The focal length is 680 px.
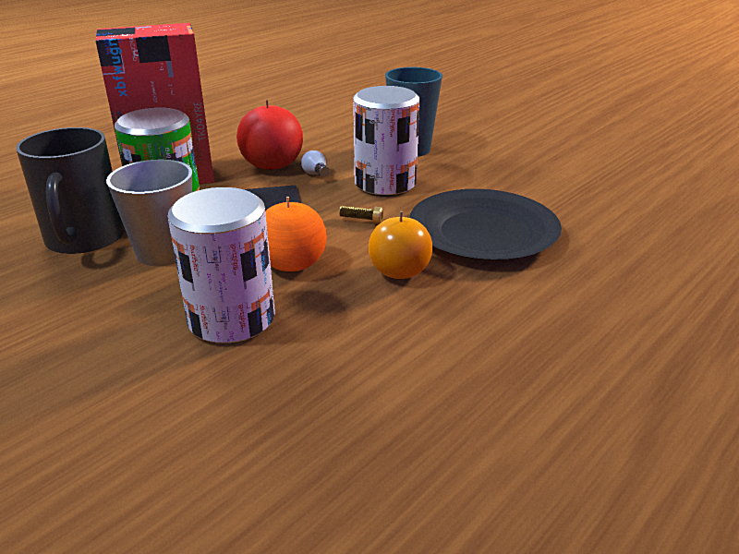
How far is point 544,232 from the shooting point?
691mm

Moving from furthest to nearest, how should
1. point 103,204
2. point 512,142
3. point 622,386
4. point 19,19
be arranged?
point 19,19 > point 512,142 > point 103,204 > point 622,386

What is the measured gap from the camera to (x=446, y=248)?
0.66 meters

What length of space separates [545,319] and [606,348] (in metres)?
0.06

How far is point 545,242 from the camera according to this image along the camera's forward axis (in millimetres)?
669

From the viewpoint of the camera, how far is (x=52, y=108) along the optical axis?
3.474 ft

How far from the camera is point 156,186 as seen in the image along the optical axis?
67.8 centimetres

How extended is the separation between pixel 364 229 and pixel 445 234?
0.09m

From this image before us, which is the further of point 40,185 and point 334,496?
point 40,185

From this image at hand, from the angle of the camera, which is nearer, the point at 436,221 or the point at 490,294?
the point at 490,294

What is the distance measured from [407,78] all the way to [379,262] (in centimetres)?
37.2

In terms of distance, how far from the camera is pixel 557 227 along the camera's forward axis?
27.26 inches

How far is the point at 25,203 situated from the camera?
777 mm

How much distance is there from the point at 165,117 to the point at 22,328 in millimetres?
254

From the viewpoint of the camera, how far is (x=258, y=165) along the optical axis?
835 mm

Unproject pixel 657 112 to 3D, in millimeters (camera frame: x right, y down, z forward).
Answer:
(440, -252, 1037)

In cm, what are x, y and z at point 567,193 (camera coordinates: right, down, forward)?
(23.2, -9.8, 79.6)

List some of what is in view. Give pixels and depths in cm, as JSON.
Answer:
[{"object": "can", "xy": [385, 139], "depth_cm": 74.8}, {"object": "bulb", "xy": [315, 163], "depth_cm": 81.9}, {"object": "plate", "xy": [487, 223], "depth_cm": 72.4}]
